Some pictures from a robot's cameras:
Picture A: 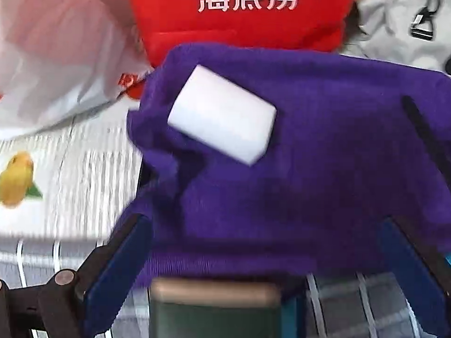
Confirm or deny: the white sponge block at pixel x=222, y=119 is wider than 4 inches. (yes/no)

no

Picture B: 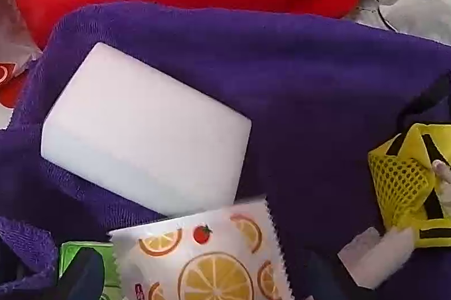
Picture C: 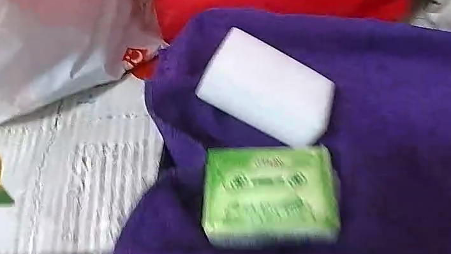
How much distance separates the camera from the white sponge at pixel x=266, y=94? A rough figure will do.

Around 10 inches.

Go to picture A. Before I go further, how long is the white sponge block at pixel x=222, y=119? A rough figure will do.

3 inches or so.

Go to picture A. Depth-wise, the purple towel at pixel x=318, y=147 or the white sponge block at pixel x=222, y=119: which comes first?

Looks like the white sponge block.

